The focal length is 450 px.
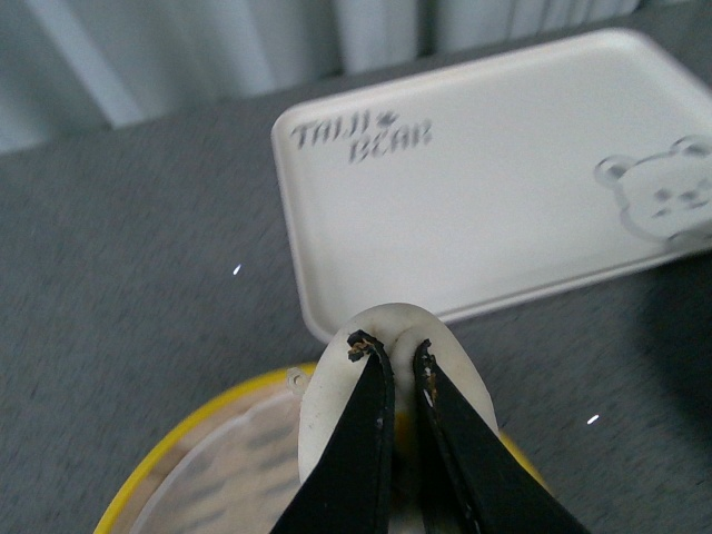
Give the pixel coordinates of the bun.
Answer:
(334,384)

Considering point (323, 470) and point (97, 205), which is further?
point (97, 205)

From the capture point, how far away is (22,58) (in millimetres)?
413

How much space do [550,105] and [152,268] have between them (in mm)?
390

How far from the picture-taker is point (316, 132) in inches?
17.10

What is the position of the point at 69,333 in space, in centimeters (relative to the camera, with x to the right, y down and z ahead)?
(-22.0, 4.6, 33.9)

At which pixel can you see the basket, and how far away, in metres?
(167,472), 0.231 metres

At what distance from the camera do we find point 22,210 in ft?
1.42

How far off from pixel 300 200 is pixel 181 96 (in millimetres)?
223

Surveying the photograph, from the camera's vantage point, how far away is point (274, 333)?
0.31 metres

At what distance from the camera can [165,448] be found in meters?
0.22

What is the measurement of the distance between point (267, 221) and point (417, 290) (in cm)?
14.2

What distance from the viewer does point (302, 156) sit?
0.42 meters

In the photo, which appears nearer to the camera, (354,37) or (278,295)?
(278,295)

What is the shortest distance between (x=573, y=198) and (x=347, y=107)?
0.767 feet

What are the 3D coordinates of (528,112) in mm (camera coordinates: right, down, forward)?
(165, -153, 419)

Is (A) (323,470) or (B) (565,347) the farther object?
(B) (565,347)

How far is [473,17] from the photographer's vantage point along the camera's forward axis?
47.1cm

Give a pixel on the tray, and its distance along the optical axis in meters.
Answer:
(502, 189), 0.365 meters

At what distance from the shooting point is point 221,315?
1.074 ft
